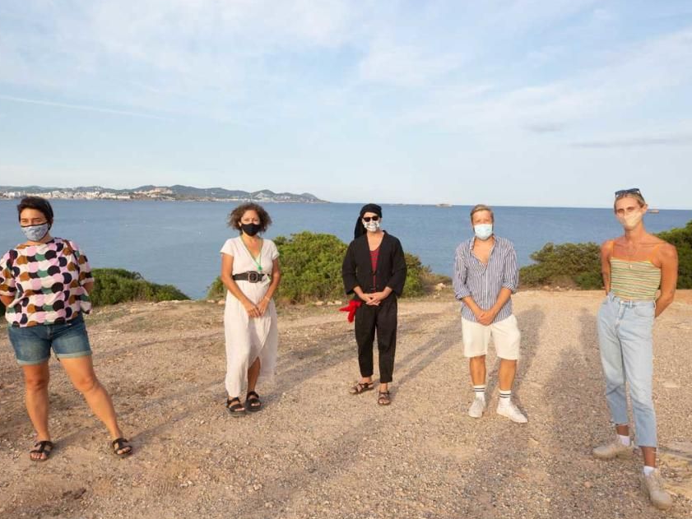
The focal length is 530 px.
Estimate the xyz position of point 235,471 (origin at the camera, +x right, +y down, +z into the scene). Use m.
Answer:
(-0.83, 1.61, 3.97)

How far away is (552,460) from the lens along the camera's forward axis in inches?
164

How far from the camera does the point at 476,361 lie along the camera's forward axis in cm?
508

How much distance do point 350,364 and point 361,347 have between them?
1.62m

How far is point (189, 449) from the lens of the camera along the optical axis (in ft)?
14.2

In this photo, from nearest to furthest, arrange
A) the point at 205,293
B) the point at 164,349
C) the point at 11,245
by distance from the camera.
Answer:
the point at 164,349
the point at 205,293
the point at 11,245

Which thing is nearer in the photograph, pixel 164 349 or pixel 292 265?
pixel 164 349

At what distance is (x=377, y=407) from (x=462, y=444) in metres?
1.15

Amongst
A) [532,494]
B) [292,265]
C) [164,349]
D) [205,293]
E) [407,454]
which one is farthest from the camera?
[205,293]

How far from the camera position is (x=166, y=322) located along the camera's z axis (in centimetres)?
1056

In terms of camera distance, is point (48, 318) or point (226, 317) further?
point (226, 317)

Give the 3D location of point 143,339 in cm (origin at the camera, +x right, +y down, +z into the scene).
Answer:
(-344, 136, 895)

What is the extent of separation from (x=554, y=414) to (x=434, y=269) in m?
28.2

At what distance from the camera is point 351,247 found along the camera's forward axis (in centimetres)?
547

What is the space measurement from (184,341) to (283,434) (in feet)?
14.1

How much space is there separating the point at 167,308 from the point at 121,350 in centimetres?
413

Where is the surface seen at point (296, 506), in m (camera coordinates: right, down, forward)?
(-0.33, 1.65, 3.50)

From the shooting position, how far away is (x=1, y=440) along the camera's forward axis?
4458mm

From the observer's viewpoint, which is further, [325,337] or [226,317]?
[325,337]

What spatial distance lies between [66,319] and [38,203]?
869 mm

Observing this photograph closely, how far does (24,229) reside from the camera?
373cm

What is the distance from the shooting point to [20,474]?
12.7 ft

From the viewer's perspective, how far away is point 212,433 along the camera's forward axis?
4.69 metres
